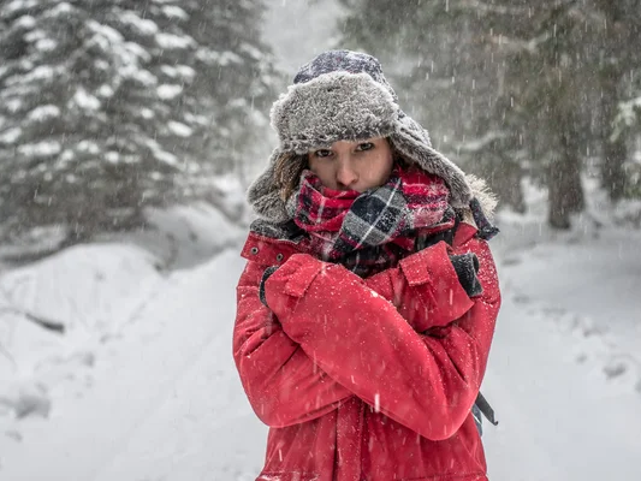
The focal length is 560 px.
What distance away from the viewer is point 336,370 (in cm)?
136

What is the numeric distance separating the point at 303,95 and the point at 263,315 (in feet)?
2.06

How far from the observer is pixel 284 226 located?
66.6 inches

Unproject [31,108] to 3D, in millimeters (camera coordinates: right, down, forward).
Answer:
(-6437, -2936, 12388)

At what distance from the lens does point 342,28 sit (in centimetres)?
1012

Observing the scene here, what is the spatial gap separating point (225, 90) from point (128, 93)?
3789 mm

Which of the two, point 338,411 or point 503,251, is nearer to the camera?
point 338,411

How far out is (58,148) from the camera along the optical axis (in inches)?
472

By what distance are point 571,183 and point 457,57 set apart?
18.0 ft

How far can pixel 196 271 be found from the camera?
1200 cm

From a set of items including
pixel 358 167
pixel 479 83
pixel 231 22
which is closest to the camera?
pixel 358 167

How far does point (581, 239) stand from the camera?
13071mm

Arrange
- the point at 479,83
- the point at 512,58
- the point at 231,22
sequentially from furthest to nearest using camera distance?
the point at 231,22 → the point at 479,83 → the point at 512,58

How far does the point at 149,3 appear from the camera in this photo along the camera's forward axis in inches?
537

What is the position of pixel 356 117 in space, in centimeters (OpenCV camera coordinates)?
(10, -33, 152)

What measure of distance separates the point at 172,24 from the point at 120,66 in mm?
2627

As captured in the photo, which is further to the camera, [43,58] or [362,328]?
[43,58]

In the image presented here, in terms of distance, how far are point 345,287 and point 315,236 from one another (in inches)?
11.5

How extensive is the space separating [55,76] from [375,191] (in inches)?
491

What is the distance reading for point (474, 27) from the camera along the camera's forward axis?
24.5 ft

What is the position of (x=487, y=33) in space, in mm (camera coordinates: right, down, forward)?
(2066, -2565, 6948)

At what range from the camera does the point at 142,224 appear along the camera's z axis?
48.9 feet

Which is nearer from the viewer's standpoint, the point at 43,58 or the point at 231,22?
the point at 43,58
